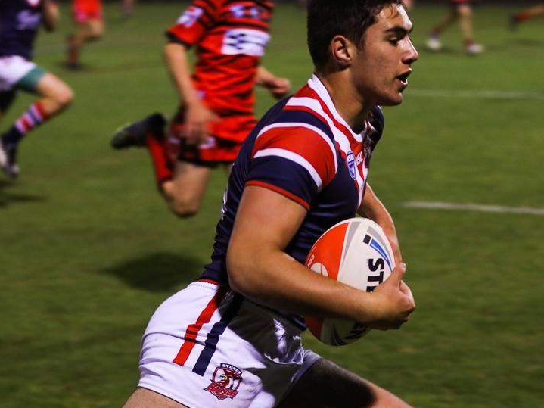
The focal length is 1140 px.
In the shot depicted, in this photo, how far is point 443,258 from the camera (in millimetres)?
7425

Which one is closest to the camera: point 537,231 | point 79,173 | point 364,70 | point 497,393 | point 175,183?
point 364,70

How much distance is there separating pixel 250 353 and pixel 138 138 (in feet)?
13.3

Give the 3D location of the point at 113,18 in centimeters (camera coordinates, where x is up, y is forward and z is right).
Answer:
(512, 3141, -437)

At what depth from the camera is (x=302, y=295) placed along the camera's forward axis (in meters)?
2.87

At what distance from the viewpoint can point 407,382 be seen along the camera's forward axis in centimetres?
527

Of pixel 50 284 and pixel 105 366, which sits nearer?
pixel 105 366

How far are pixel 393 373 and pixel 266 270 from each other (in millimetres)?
2687

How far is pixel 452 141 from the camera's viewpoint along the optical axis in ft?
38.7

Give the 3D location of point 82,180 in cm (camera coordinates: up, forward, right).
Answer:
(21, 1013, -169)

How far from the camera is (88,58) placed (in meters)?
21.0

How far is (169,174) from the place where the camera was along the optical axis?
270 inches

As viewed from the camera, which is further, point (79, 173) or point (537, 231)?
point (79, 173)

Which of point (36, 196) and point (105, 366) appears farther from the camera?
point (36, 196)

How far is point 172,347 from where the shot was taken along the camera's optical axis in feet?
10.4

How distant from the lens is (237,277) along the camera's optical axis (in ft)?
9.53

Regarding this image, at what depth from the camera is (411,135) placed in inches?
483

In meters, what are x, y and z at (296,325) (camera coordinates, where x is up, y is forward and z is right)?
(-0.35, 3.31, 0.07)

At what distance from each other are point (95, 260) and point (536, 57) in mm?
14331

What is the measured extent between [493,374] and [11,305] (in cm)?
275

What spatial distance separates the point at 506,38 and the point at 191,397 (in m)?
22.2

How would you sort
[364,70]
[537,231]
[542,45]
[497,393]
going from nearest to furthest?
[364,70] → [497,393] → [537,231] → [542,45]

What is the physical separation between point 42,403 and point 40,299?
64.6 inches
